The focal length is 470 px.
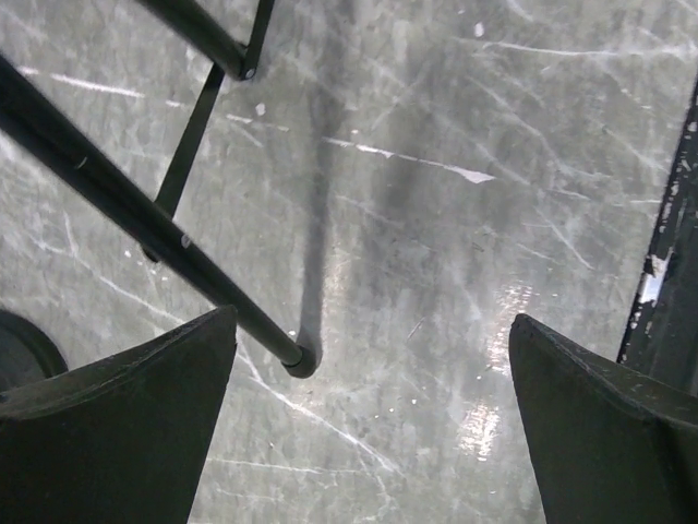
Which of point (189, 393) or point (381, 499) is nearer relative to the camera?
point (189, 393)

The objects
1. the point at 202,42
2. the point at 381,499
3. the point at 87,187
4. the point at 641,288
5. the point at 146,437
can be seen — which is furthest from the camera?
the point at 381,499

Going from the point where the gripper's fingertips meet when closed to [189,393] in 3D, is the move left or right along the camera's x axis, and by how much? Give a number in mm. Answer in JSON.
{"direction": "left", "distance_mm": 46}

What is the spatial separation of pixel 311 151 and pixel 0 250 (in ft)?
0.721

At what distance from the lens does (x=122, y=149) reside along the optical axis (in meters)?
0.316

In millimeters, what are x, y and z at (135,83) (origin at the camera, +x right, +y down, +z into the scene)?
(-135, -114, 311)

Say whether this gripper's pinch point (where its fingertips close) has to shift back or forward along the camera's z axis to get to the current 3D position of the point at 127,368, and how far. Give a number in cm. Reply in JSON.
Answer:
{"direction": "back", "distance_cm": 5.3}

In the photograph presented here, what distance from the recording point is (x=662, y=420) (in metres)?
0.065

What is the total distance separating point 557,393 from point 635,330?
0.220 meters

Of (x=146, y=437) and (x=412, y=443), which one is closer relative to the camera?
(x=146, y=437)

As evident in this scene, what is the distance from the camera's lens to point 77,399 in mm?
81

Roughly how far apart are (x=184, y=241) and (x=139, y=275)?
0.570 ft

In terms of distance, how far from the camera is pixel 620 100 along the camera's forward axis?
0.888 ft

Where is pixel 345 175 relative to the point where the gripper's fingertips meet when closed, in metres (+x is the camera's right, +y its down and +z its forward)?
(-0.009, -0.073, 0.148)

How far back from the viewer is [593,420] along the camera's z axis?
0.277ft

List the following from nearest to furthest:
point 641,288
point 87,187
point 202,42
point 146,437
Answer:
point 146,437 → point 87,187 → point 202,42 → point 641,288

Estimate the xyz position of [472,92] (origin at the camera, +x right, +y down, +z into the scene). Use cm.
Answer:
(7.6, -10.4, 28.3)

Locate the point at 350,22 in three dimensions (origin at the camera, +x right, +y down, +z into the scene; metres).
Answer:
(0.001, -0.147, 0.290)

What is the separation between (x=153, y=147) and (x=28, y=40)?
0.345 ft

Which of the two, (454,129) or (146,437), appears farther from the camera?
(454,129)

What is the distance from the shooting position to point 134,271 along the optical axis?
0.321m

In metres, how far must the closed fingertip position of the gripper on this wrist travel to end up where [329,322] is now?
0.159

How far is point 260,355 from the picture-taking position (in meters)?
0.313

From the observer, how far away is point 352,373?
1.003 ft

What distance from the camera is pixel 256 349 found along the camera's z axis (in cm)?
31.3

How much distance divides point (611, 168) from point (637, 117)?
0.112ft

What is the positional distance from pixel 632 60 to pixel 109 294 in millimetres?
362
